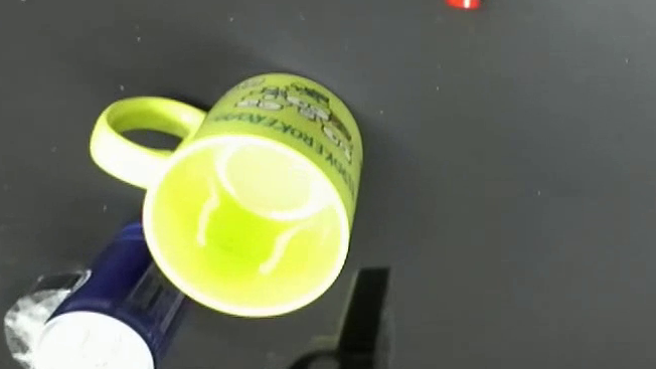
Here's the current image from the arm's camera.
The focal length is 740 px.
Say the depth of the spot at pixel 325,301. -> 45.1 cm, roughly.
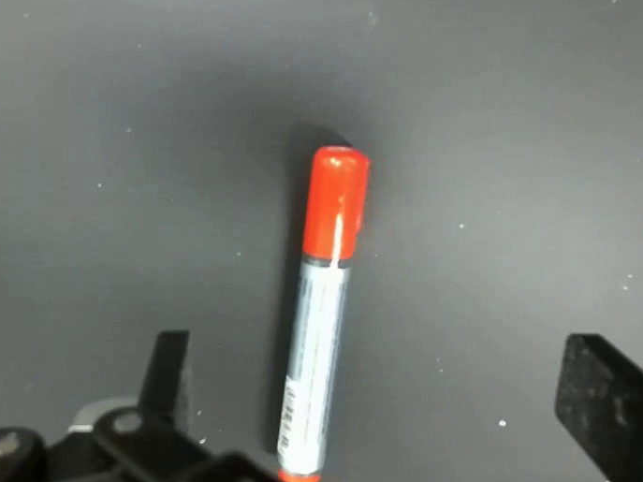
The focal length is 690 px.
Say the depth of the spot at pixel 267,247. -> 25.3 cm, roughly.
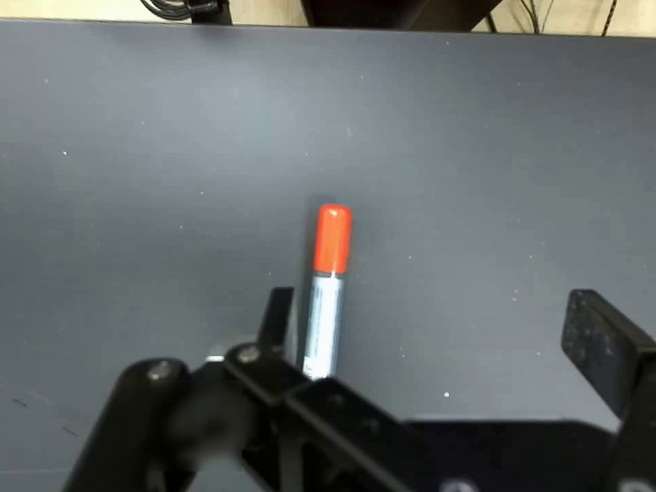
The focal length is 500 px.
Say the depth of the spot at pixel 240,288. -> 28.8 cm, roughly.
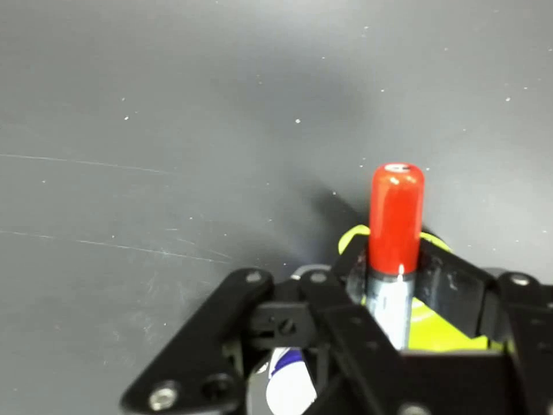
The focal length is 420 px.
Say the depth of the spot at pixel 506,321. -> 9.4 cm, roughly.
